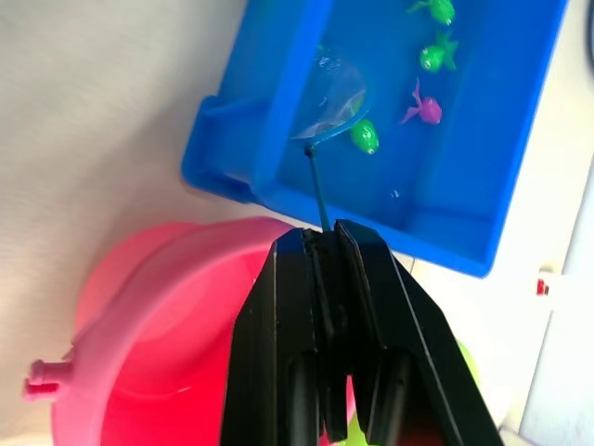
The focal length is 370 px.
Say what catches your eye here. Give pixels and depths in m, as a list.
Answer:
- green fish (365, 137): 0.228 m

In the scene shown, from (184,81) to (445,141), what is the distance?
7.56 inches

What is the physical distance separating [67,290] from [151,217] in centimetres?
5.0

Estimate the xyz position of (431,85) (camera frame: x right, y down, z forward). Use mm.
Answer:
(100, -100, 270)

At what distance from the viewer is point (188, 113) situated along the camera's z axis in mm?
187

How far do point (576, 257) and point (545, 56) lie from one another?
0.431m

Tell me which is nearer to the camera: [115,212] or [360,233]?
[360,233]

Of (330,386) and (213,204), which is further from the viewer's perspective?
(213,204)

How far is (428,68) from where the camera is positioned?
26.3 cm

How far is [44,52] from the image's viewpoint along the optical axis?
0.489 ft

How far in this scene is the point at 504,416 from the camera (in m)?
0.494

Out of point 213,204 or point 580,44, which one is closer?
point 213,204

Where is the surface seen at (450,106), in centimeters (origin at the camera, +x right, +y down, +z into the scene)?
(11.7, -8.7, 27.6)

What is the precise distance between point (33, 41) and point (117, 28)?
3.4cm

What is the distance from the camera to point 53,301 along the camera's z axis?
0.164 meters

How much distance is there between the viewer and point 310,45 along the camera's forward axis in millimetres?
130

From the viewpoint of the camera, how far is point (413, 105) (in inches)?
10.39

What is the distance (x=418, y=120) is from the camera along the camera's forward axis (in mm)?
269
